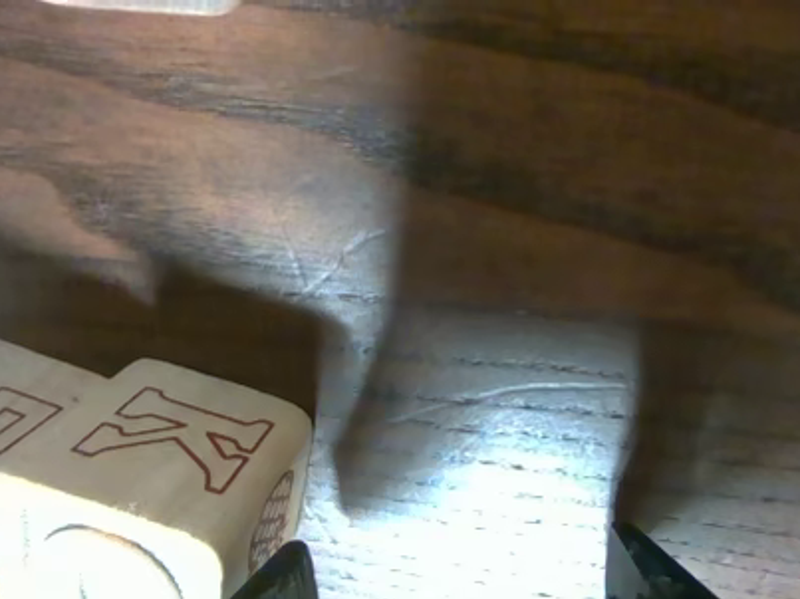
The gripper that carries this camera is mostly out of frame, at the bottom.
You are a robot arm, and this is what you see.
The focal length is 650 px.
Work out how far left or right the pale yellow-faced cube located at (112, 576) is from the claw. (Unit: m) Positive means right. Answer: -0.039
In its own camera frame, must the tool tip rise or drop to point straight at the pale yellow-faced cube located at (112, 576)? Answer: up
